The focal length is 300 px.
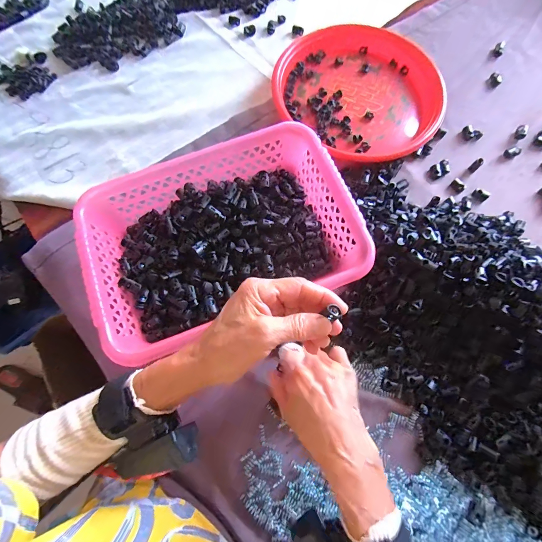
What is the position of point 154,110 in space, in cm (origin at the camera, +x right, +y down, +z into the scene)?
(-19.2, -26.3, 48.6)

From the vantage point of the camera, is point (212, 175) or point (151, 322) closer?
point (151, 322)

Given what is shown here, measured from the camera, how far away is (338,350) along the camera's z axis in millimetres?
325

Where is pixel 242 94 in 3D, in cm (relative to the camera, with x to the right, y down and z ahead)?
(-4.8, -28.9, 48.8)

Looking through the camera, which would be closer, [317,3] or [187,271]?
[187,271]

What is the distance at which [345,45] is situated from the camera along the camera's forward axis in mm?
509

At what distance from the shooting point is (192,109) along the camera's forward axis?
0.48 m

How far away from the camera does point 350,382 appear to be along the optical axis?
289mm

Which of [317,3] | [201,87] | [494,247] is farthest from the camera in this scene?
[317,3]

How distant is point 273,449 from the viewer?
33.8 centimetres

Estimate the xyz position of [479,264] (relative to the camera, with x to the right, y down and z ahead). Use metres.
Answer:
(0.233, -0.007, 0.335)

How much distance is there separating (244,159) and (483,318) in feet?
1.12

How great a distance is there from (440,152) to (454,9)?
30.4cm

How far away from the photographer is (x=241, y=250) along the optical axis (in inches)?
14.40

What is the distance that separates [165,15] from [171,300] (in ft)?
1.71

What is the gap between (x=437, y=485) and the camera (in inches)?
12.52

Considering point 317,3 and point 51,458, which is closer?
point 51,458

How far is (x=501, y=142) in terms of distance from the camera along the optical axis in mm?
458

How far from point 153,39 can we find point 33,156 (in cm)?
28.5

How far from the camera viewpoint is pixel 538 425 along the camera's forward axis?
1.012 feet

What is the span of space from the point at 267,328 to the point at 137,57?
1.843 ft

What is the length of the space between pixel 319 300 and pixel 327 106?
0.35 m

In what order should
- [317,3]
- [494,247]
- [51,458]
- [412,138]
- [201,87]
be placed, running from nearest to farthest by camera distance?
[51,458] < [494,247] < [412,138] < [201,87] < [317,3]
